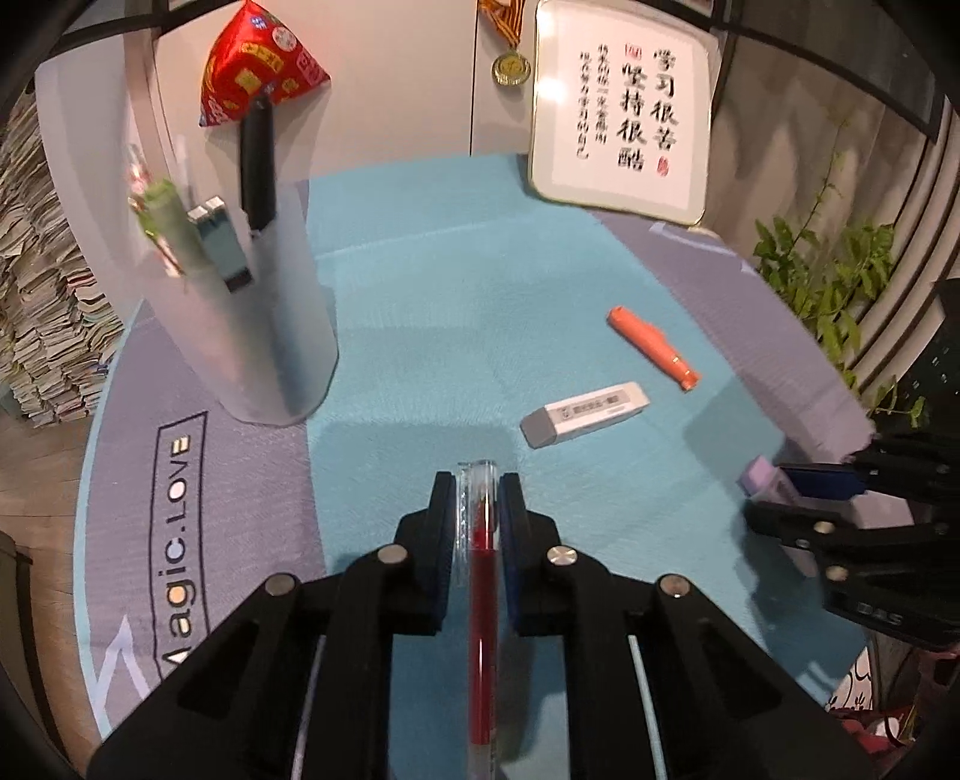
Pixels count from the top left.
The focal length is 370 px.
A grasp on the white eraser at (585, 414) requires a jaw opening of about 18 mm.
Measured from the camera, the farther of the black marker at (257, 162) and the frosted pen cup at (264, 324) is the frosted pen cup.
